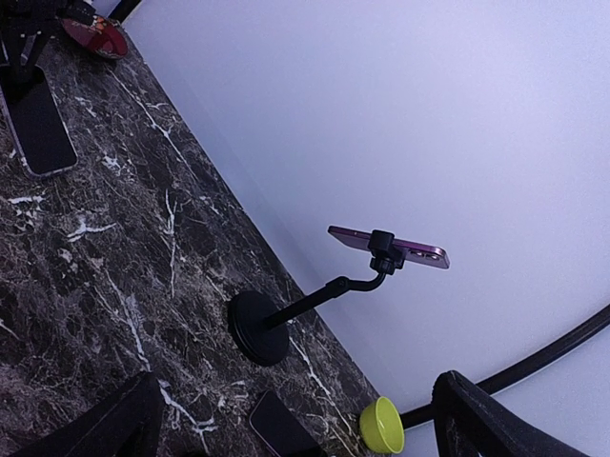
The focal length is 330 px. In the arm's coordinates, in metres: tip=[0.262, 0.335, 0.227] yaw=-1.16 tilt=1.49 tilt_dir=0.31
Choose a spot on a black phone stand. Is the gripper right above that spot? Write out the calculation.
Black phone stand: at (257, 326)
Going straight down, the gripper lands at: (72, 449)
Gap right in the picture ~ 0.159 m
Gap up in the picture ~ 0.237 m
Picture right, in the arm's axes = (cos(yaw), sin(yaw)) = (cos(-1.16), sin(-1.16)) = (0.399, -0.917)
Picture up, in the arm's axes = (-sin(yaw), cos(yaw)) = (0.917, 0.399)
Move = gap right * picture right + gap up * picture up = 0.159 * (0.399, -0.917) + 0.237 * (0.917, 0.399) = (0.281, -0.051) m
New position = tip + move = (0.262, 0.335) + (0.281, -0.051) = (0.543, 0.284) m
Length of the move = sqrt(0.281**2 + (-0.051)**2) = 0.286 m
Lined up (within 0.02 m)? 0.286 >= 0.02, so no
